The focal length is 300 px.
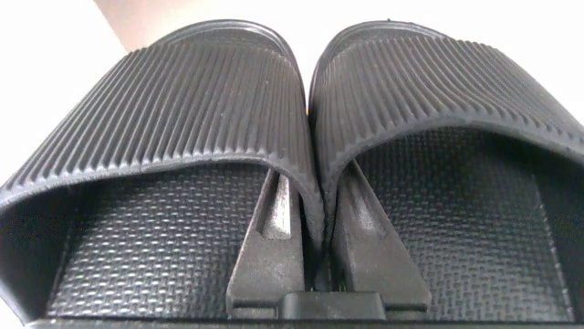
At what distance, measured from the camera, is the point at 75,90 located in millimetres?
239

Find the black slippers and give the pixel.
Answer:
[210,119]
